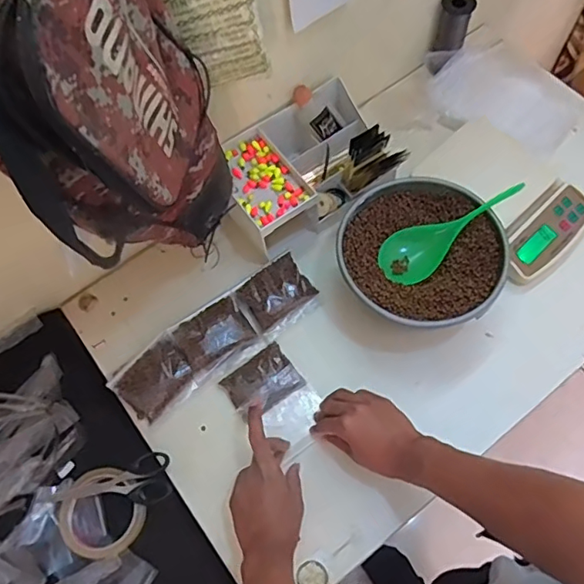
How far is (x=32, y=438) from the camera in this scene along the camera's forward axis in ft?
2.158

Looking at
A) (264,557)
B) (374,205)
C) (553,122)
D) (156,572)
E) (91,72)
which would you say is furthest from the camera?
(553,122)

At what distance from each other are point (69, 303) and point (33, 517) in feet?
0.911

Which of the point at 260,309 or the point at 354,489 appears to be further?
the point at 260,309

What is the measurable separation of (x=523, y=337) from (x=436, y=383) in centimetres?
12.6

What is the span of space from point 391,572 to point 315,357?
0.685 metres

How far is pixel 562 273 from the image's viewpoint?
71.6cm

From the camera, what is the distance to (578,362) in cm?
67.7

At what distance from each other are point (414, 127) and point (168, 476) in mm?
616

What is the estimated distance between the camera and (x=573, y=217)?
73.2 cm

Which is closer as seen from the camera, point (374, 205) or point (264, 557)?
point (264, 557)

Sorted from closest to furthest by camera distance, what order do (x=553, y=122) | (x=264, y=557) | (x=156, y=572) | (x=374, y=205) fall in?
(x=264, y=557) → (x=156, y=572) → (x=374, y=205) → (x=553, y=122)

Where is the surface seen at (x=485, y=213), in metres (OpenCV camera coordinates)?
(0.237, -0.096, 0.663)

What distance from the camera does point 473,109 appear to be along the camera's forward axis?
807 mm

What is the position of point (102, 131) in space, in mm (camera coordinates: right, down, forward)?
(-130, -110, 372)

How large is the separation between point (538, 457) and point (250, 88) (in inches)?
47.61

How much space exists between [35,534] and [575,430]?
49.88 inches

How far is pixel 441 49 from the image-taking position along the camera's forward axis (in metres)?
0.848

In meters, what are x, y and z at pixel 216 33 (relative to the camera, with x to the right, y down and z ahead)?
(-0.072, -0.249, 0.524)

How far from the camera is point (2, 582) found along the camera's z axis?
0.568 metres

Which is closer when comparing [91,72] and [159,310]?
[91,72]

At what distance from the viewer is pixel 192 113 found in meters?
0.495

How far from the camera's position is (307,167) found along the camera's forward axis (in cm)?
81.4
